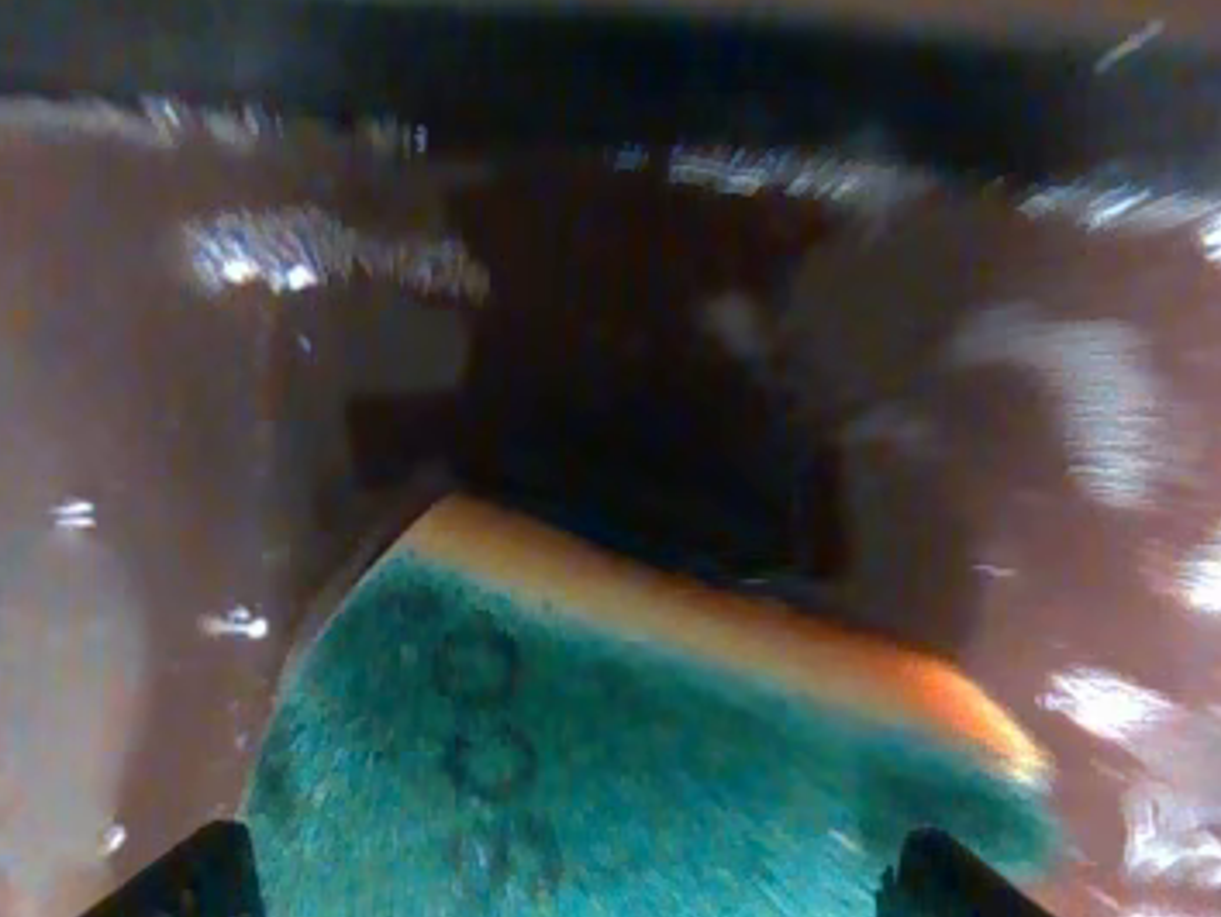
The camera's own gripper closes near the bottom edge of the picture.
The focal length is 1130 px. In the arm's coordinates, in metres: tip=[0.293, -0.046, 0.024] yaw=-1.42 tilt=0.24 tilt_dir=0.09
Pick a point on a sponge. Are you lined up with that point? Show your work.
Sponge: at (601, 777)
Where the gripper would land: (562, 873)
Gap right in the image ≈ 0.003 m
Gap up in the image ≈ 0.010 m
Image right, in the arm's axes = (cos(yaw), sin(yaw)) = (cos(-1.42), sin(-1.42)) = (0.150, -0.989)
Image up, in the arm's axes = (-sin(yaw), cos(yaw)) = (0.989, 0.150)
Move = gap right · image right + gap up · image up = 0.003 · (0.150, -0.989) + 0.010 · (0.989, 0.150) = (0.010, -0.001) m
New position = tip + move = (0.293, -0.046) + (0.010, -0.001) = (0.303, -0.047) m
Length of the move = √(0.010² + (-0.001)²) = 0.010 m
Lined up (within 0.02 m)? 0.010 < 0.02, so yes
